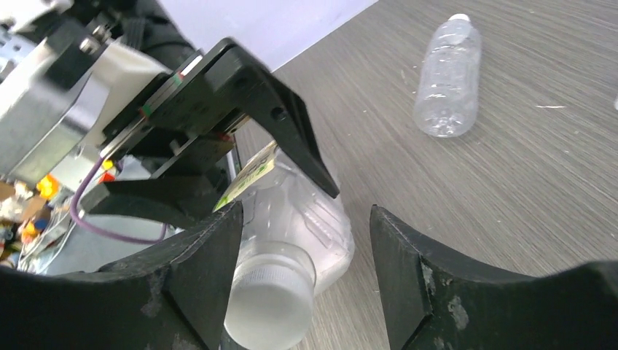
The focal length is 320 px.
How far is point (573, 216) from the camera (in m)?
0.27
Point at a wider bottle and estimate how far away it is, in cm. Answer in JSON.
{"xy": [447, 96], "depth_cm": 32.0}
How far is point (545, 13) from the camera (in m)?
0.41
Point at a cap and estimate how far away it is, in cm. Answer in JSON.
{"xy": [269, 313], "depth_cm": 13.8}
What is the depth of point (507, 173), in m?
0.32
